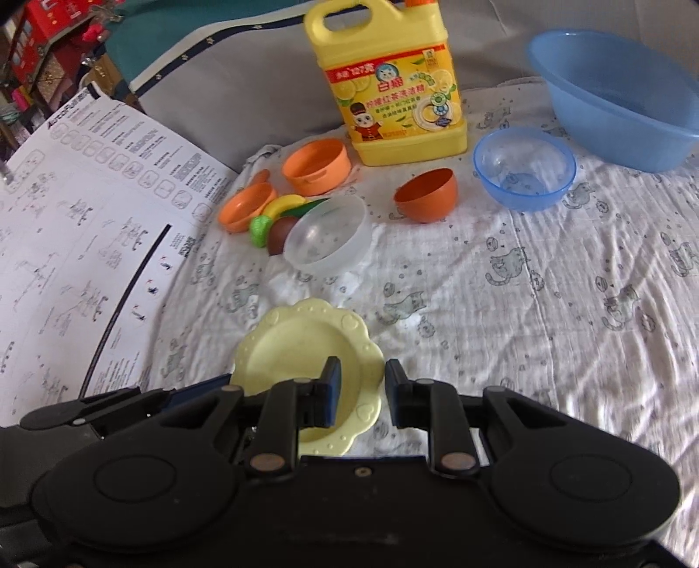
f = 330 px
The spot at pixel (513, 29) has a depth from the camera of 33.3cm.
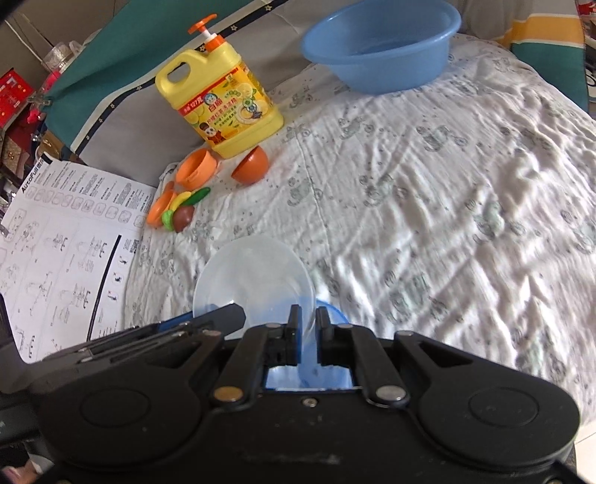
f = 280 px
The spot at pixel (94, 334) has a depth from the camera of 44.1cm.
